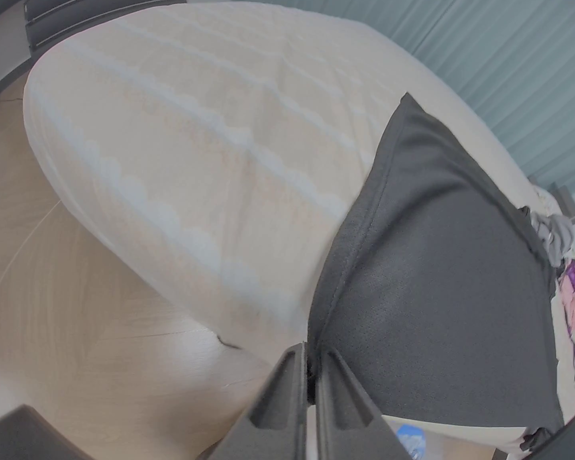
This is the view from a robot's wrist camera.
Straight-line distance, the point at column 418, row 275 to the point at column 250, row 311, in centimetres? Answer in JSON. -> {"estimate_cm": 12.1}
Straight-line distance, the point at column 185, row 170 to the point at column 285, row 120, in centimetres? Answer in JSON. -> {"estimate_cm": 9.4}
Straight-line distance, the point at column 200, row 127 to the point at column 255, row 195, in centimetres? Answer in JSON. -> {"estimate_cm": 6.9}
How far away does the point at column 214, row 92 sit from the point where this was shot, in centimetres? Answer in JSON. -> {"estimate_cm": 15.8}
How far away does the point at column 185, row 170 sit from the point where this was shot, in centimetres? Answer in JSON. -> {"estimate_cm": 12.3}
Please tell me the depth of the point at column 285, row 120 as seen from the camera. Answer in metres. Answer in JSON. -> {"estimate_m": 0.167}
